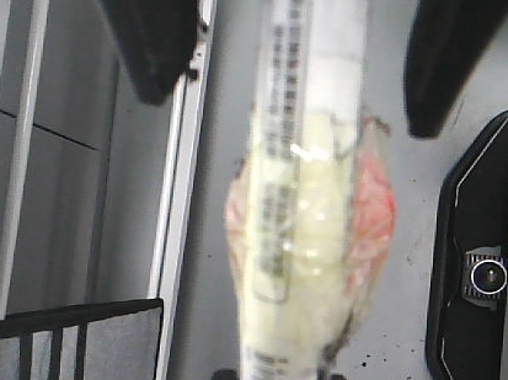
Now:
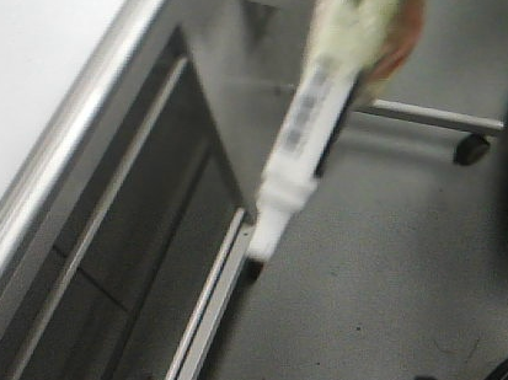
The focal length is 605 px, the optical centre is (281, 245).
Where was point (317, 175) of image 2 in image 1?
moved
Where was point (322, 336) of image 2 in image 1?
hidden
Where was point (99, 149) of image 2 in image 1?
out of view
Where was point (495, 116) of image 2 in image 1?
out of view
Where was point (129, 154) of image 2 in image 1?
[38, 17]
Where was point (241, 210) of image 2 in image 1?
hidden
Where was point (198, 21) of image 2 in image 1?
out of view
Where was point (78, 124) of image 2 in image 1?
out of view
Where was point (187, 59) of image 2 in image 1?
out of view
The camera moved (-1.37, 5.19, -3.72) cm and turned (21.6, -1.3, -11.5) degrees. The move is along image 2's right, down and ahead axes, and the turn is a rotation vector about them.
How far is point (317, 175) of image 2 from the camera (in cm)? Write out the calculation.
Same point in image 1: it moved, so can't triangulate
Depth: about 15.4 cm
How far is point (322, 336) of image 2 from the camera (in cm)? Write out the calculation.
Same point in image 1: hidden, so can't triangulate
Depth: about 108.1 cm
